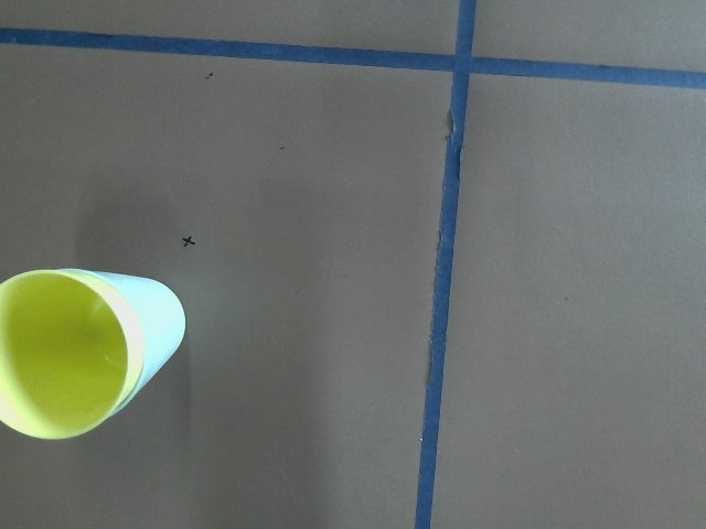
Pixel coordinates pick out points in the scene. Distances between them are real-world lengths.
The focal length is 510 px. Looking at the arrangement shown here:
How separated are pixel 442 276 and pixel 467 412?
0.296ft

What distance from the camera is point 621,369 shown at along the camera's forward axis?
0.33 metres

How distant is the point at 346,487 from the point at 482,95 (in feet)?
0.88

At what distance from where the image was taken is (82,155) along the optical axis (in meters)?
0.33

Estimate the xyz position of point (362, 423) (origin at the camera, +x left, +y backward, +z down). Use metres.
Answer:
(-0.005, -0.332, 0.105)

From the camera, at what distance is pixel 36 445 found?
13.25 inches

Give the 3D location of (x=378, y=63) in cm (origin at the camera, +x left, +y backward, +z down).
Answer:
(-1.5, -32.1, -12.6)

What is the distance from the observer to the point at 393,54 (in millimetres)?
321

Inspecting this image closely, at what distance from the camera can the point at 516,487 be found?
33.2cm

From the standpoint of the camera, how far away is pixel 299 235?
0.33 m

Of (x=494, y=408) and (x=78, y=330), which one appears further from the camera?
(x=494, y=408)

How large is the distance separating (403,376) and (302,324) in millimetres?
73

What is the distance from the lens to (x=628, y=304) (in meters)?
0.33

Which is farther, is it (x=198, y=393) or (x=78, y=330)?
(x=198, y=393)

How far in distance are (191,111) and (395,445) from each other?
0.25 meters

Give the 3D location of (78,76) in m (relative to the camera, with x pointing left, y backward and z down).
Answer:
(0.176, -0.325, -0.119)

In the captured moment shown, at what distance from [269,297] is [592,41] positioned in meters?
0.26

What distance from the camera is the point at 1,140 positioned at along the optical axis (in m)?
0.33

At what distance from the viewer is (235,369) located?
332mm

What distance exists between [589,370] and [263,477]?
223mm
